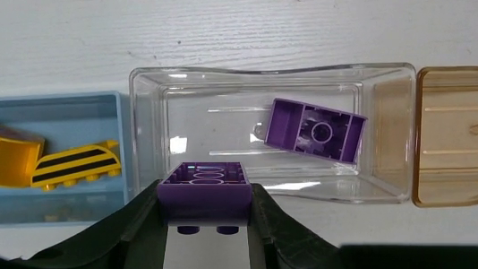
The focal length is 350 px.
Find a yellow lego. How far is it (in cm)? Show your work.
Location: (85, 162)
Endpoints: (71, 149), (78, 181)
Size in the image = sqrt((78 - 71)^2 + (181 - 149)^2) = 33 px
Physical size: about 2.1 cm
Distance from the camera = focal length * physical size / size in the image = 350 * 2.1 / 33 = 22.3 cm
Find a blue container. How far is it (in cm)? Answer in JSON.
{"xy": [71, 120], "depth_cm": 25.9}
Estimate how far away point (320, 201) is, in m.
0.269
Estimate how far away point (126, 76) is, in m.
0.259
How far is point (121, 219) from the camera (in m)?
0.101
